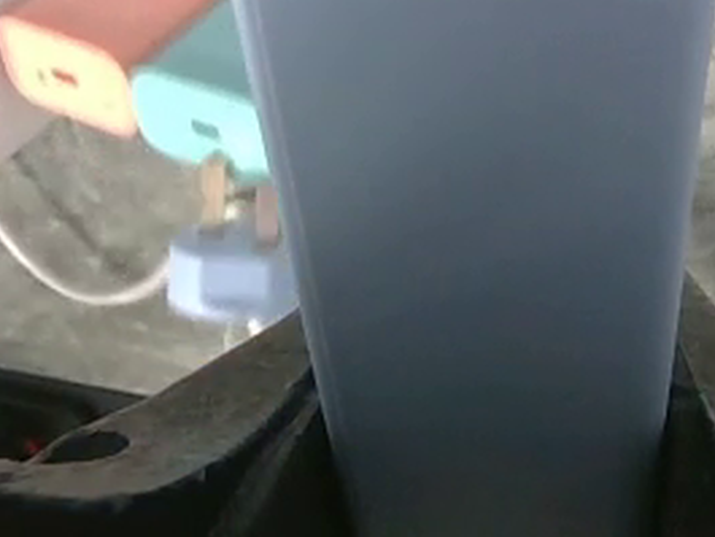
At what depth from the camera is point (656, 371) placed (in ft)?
0.27

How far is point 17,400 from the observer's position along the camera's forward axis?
0.66m

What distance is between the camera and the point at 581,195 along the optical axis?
65 mm

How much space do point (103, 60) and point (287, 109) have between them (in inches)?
8.81

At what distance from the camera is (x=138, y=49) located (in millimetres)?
273

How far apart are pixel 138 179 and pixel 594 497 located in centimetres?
37.0

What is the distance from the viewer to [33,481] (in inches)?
2.79

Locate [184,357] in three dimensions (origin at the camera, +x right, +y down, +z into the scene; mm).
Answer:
(-79, 40, 533)

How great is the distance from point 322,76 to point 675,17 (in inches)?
0.77

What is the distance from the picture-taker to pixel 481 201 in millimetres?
65

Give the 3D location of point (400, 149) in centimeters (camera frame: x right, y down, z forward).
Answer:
(0.3, -0.7, 6.2)

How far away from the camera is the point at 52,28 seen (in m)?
0.28

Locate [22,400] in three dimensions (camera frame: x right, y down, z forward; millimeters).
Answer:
(-185, 71, 657)

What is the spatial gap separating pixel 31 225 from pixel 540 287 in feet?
1.54

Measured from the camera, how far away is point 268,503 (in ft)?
0.27

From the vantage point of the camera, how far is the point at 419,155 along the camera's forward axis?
0.203 feet
